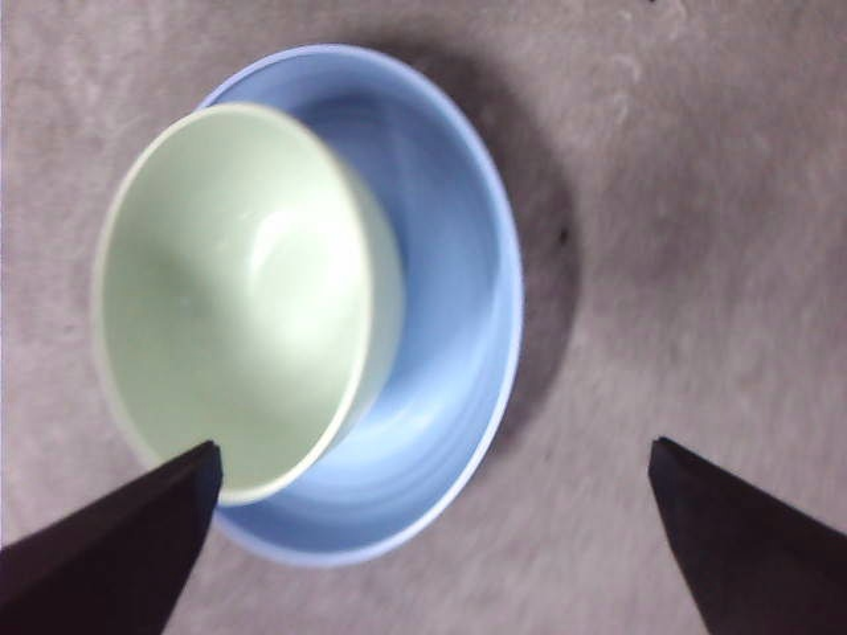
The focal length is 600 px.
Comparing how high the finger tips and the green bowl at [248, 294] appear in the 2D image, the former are lower.
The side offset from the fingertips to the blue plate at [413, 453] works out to 0.9 centimetres left.
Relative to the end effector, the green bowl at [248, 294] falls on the left.
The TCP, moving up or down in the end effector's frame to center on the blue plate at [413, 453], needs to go 6.5 centimetres down.
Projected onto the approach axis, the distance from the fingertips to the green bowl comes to 15.7 centimetres.
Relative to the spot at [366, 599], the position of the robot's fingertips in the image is higher.
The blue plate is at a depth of 23.8 centimetres.
